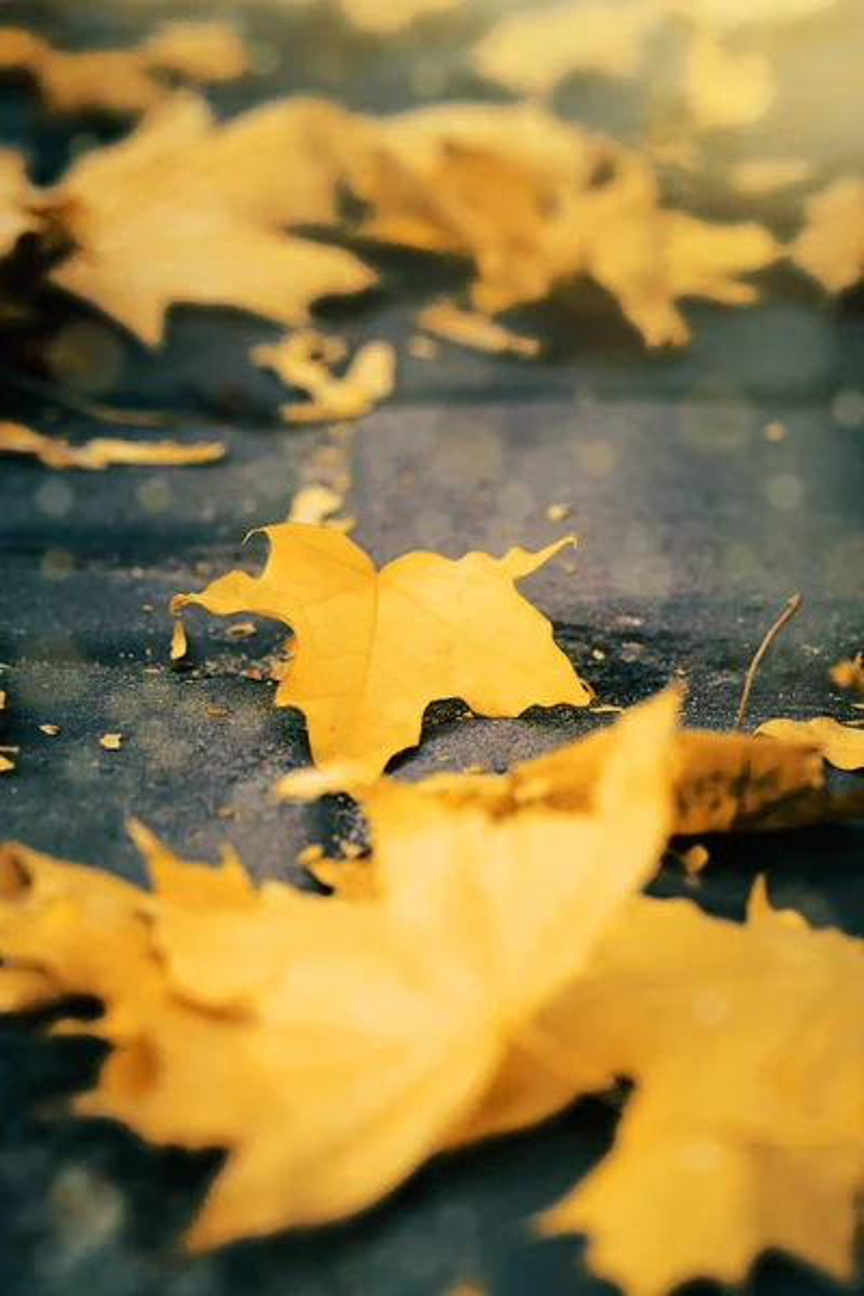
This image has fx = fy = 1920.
farther from camera: the yellow maple leaf near (x=577, y=763) or the golden leaf near (x=398, y=631)?
a) the yellow maple leaf
b) the golden leaf
Answer:
b) the golden leaf
The golden leaf near (x=398, y=631) is how far from the yellow maple leaf near (x=577, y=763)?
a) 4.5 cm
b) 8.1 cm
c) 2.5 cm
d) 1.4 cm
Answer:
b) 8.1 cm
